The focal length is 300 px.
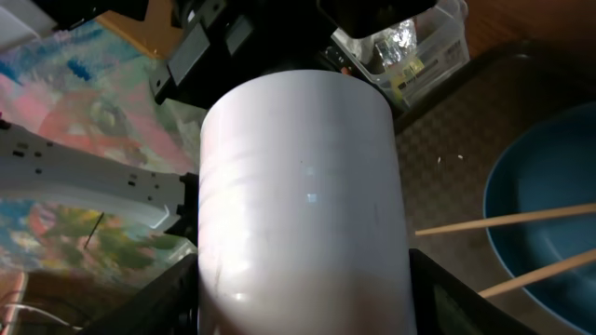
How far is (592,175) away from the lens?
0.922ft

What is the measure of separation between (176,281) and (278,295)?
1.12 inches

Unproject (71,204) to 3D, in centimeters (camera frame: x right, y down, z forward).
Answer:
(-24.4, 4.2, 32.6)

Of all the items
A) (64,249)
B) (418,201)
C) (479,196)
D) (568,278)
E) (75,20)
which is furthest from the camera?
(64,249)

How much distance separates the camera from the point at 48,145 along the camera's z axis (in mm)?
314

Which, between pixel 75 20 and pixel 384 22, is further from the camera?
pixel 75 20

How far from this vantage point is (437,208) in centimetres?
35.7

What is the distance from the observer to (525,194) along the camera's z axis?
30.2 centimetres

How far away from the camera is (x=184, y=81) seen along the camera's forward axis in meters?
0.13

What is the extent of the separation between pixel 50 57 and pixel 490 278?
100.5 cm

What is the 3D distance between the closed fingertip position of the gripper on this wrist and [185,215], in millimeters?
328

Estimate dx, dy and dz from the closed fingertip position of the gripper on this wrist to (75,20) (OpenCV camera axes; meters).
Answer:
(-0.131, -0.121, 0.084)

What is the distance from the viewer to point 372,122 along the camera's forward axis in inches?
3.34

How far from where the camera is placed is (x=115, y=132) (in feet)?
3.06

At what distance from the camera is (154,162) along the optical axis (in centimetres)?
104.7

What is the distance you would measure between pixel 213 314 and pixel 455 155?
368 millimetres

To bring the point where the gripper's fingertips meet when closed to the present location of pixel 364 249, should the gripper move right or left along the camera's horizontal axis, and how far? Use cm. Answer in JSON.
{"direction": "right", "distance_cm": 1.7}

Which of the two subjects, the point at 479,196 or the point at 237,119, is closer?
the point at 237,119

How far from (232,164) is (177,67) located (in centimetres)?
7.7

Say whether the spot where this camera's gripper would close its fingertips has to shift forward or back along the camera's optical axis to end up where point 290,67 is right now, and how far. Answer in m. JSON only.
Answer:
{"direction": "forward", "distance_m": 0.034}

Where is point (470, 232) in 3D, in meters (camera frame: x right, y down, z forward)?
(0.190, 0.072, 0.325)

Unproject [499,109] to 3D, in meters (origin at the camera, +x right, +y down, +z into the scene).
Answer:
(0.244, -0.068, 0.357)

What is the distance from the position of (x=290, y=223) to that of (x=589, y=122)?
0.34 m

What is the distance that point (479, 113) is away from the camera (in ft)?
1.22

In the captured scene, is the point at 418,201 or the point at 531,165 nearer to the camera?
the point at 531,165

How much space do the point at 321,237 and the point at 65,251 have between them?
61.36 inches

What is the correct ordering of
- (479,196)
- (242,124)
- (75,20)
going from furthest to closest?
(479,196) → (75,20) → (242,124)
